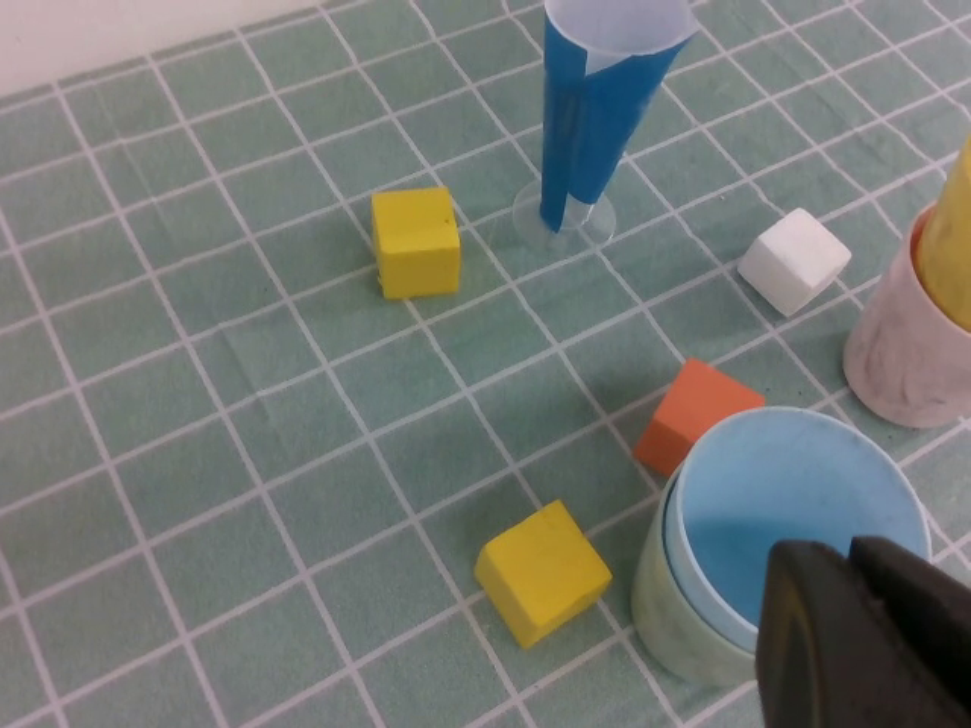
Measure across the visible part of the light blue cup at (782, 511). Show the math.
True size ≈ 7.6 cm
Edge pixels: (670, 571), (886, 456)
Apparent size = √((886 − 670)² + (571 − 456)²) = 245 px
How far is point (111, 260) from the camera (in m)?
0.455
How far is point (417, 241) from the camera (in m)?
0.427
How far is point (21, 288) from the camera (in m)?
0.441
